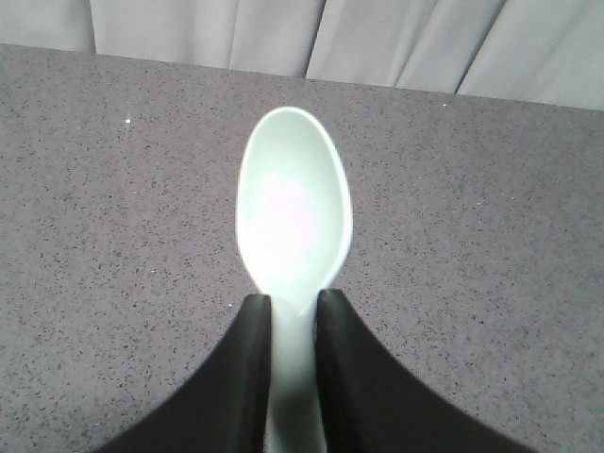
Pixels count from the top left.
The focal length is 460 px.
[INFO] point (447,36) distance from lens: 0.61 meters
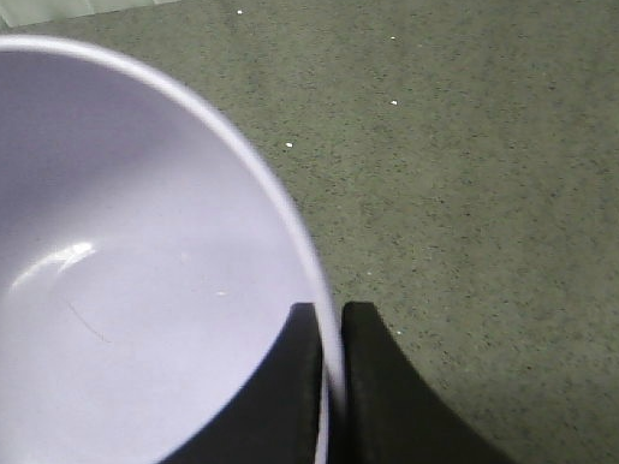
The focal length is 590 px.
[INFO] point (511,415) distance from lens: 0.41 meters
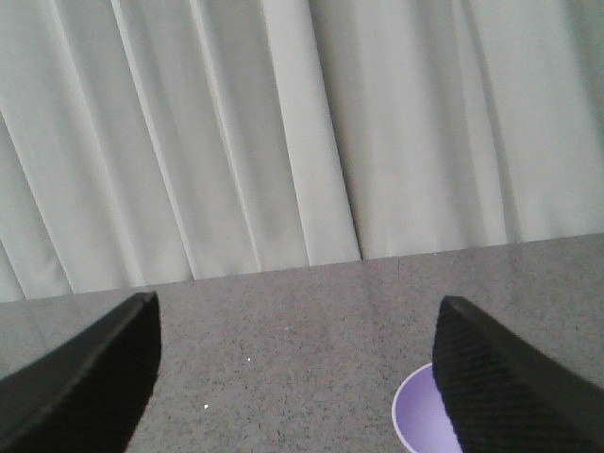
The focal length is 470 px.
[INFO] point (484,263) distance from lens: 0.70 meters
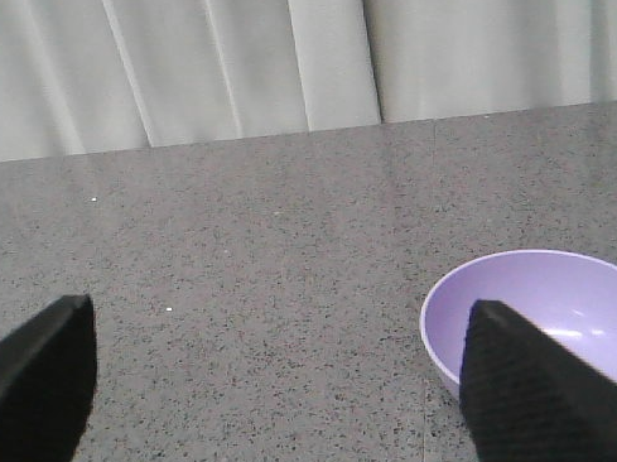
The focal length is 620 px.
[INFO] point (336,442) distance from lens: 0.39 meters
